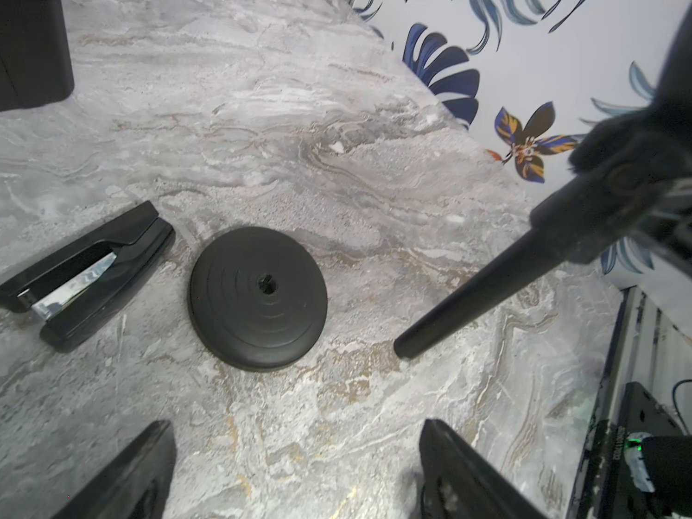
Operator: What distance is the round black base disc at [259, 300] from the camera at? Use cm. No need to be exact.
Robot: Close to 24 cm.
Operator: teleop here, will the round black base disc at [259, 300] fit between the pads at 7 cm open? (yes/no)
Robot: no
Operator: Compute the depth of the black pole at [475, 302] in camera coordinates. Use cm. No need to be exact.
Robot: Roughly 14 cm from the viewpoint.
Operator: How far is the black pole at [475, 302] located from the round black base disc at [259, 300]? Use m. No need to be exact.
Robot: Roughly 0.15 m.
